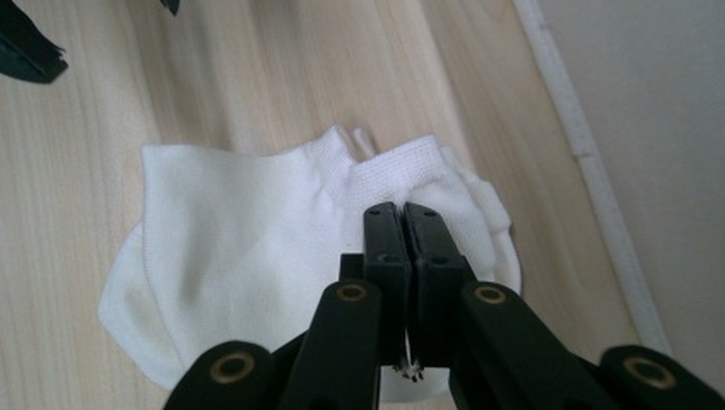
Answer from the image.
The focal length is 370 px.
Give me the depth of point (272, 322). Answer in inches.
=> 4.4 in
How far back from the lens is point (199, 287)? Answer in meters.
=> 0.100 m
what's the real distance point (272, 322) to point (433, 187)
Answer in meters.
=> 0.063 m
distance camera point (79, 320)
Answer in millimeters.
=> 146 mm
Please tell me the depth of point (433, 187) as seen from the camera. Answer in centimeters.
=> 9.7 cm
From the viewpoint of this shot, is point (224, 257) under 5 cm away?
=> no
